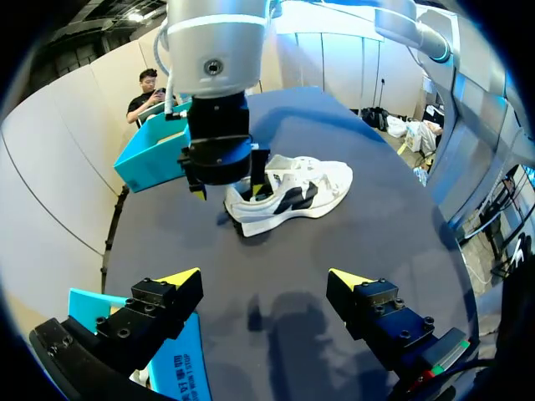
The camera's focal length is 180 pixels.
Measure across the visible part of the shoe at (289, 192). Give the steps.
Actual size ≈ 12.8 cm
Edges: (279, 155), (296, 217)
Apparent size = √((296 - 279)² + (217 - 155)²) = 64 px
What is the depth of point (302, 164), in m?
0.334
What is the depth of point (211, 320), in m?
0.264
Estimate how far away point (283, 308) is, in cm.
26.7
